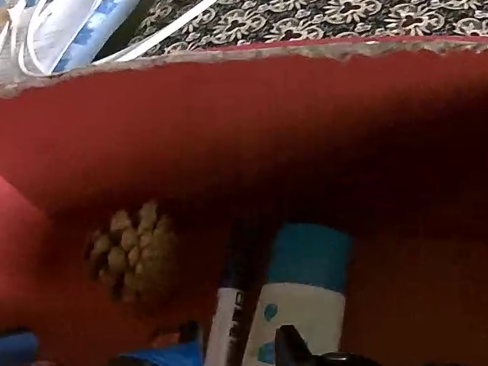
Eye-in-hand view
Input: Suppose the pine cone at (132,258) and the blue cap at (308,255) swapped positions. From the camera's view, which side of the blue cap at (308,255) would the pine cone sit on, left or right?
Output: right
Input: After rotating the picture half a turn, is the pine cone on the left or right of the blue cap at (308,255)?
Output: right
